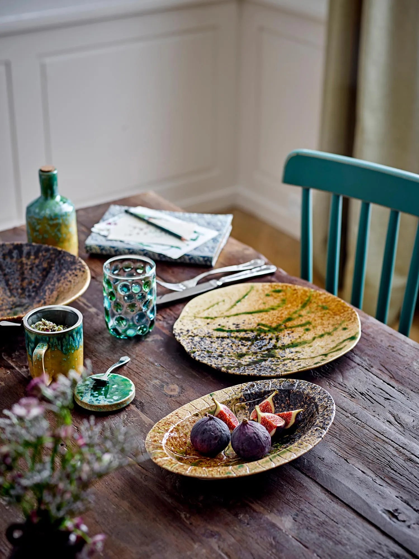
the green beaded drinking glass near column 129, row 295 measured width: 7 centimetres
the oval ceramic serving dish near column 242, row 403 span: 23 centimetres
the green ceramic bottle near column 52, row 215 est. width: 7 centimetres
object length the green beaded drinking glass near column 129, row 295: 11 centimetres
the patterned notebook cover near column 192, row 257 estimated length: 23 centimetres
